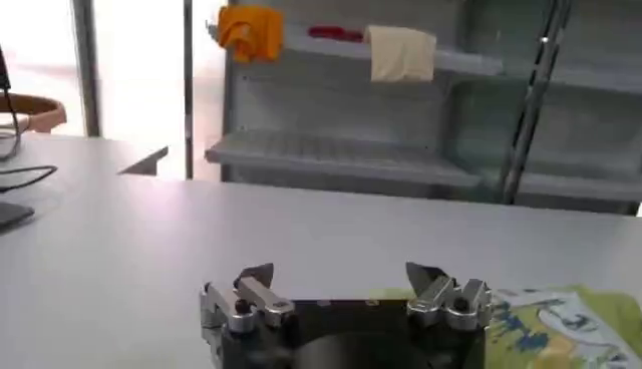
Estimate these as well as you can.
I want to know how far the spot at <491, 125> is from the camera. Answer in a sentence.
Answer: The spot at <491, 125> has a depth from the camera of 1080mm.
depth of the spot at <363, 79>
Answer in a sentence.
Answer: By my estimate, the spot at <363, 79> is 1345mm from the camera.
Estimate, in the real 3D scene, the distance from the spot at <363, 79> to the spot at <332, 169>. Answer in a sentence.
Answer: The vector from the spot at <363, 79> to the spot at <332, 169> has a length of 488mm.
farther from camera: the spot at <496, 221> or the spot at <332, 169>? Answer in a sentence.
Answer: Of the two, the spot at <496, 221> and the spot at <332, 169>, the farther is the spot at <332, 169>.
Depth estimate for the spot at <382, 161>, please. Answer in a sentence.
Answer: The picture puts the spot at <382, 161> at a depth of 1144mm.
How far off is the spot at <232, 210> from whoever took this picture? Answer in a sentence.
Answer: From the lens, the spot at <232, 210> is about 474mm away.
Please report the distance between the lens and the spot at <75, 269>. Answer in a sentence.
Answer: The range from the camera to the spot at <75, 269> is 305mm.
